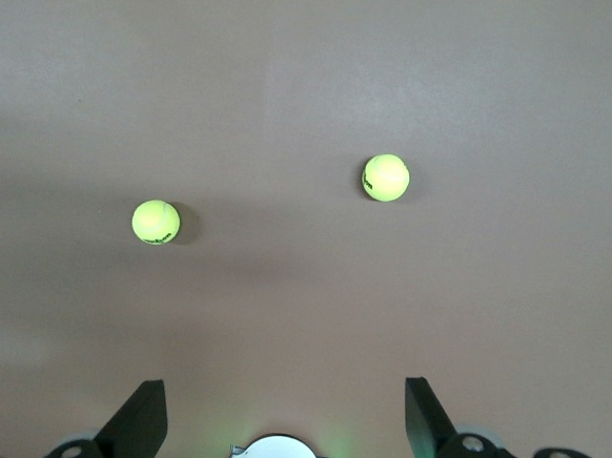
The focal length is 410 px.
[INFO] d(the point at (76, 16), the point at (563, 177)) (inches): 30.3
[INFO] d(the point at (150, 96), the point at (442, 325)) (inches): 23.4
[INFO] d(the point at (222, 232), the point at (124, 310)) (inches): 8.8
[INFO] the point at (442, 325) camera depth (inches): 26.8
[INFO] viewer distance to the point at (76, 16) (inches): 23.7
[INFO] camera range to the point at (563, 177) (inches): 24.4
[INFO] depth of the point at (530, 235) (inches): 25.3
